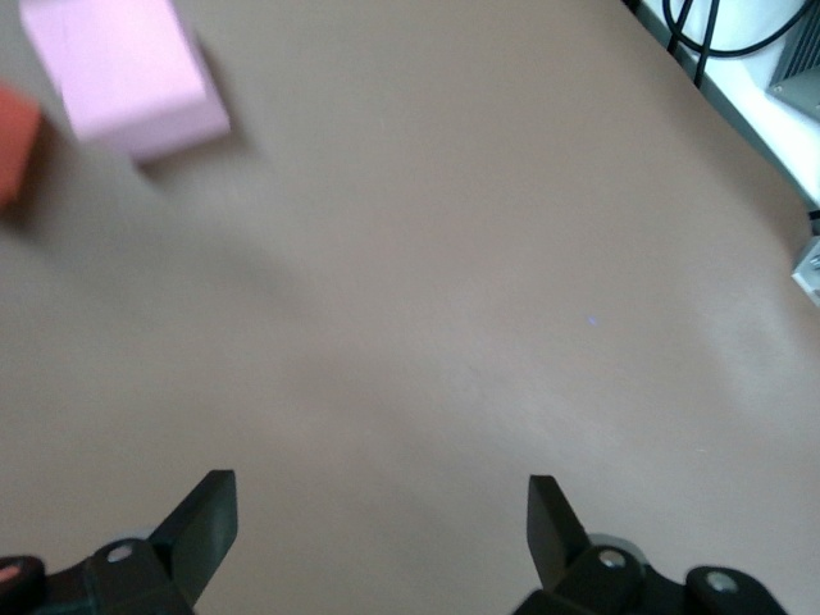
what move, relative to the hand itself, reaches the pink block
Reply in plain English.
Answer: The hand-frame displacement from the fingertips to the pink block is 0.128 m left, 0.173 m up and 0.084 m forward.
